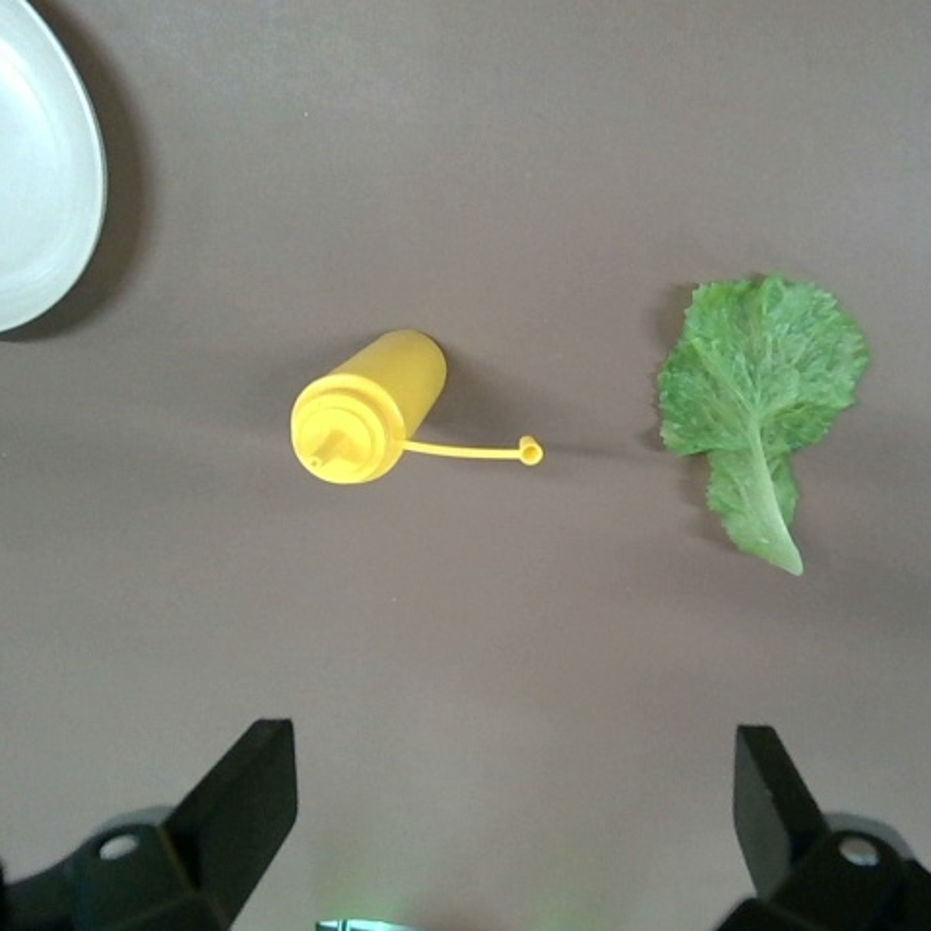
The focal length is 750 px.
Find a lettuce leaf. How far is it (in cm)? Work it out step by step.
Location: (767, 363)
Opposite edges: (717, 514), (791, 281)
Span in pixels = sqrt((791 - 717)**2 + (514 - 281)**2) = 244 px
True span ~ 14.1 cm
Depth = focal length * true span / span in pixels = 750 * 14.1 / 244 = 43.3 cm
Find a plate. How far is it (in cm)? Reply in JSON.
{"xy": [26, 156], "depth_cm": 40.4}
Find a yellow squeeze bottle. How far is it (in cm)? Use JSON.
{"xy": [357, 417], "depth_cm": 30.0}
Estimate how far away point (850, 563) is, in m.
0.483
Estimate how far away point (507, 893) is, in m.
0.577
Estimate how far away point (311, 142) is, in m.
0.406
